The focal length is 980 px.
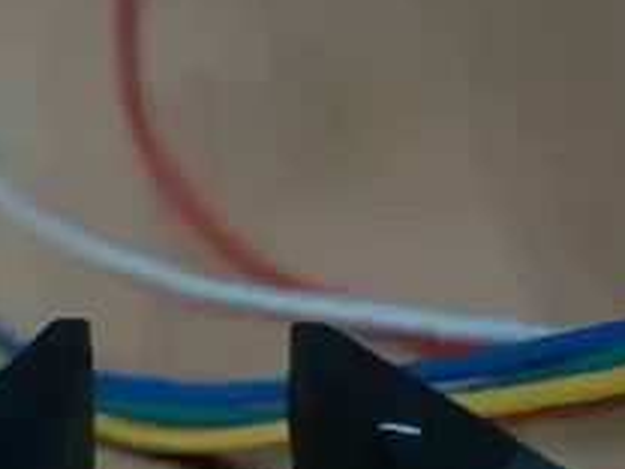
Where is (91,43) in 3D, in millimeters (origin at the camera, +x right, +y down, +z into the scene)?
(-74, -64, 322)

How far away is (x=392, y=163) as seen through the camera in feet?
0.794

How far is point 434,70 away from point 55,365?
0.175 m

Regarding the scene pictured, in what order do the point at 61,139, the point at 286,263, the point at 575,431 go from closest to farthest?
the point at 575,431
the point at 286,263
the point at 61,139

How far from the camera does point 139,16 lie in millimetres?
314

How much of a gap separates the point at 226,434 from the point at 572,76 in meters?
0.110

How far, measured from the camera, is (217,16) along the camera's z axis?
0.295 metres

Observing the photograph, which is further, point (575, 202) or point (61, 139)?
point (61, 139)

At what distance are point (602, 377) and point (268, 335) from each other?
0.076 m

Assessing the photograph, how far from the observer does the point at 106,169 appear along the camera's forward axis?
292 millimetres

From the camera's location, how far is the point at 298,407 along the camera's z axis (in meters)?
0.100

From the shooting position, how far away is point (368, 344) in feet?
0.742

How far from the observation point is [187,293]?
25.6cm

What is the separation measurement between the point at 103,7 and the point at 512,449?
279mm

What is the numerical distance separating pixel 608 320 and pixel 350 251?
59mm

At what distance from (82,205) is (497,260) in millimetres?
129

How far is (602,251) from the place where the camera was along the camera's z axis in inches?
8.23

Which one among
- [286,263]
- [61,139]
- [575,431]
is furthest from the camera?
[61,139]

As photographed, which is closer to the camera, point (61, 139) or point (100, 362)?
point (100, 362)

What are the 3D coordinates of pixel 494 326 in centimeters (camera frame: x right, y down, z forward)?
(3.5, 1.8, 21.0)

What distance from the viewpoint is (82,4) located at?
0.334 meters

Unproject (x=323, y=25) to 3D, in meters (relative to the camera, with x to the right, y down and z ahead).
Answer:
(0.002, -0.057, 0.272)
